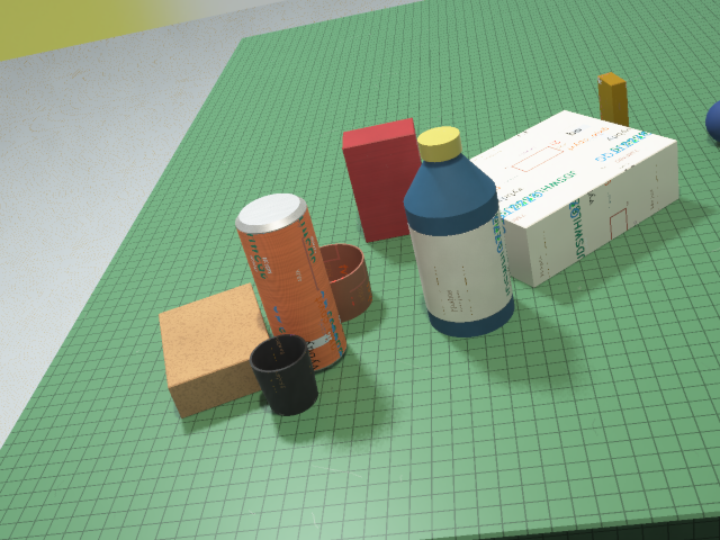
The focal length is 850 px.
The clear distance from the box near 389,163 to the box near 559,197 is 1.1cm.
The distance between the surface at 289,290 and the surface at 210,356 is 9.0cm.
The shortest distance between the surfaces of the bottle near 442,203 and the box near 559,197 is 1.8cm.
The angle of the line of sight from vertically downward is 59 deg.
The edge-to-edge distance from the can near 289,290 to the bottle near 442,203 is 6.8cm.
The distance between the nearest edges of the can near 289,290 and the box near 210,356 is 0.4cm.
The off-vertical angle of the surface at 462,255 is 0 deg.
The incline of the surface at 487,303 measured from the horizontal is 90 deg.
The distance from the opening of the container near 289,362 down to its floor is 4.2cm.
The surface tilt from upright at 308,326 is 0 deg.
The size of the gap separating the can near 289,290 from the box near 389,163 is 13.9cm.
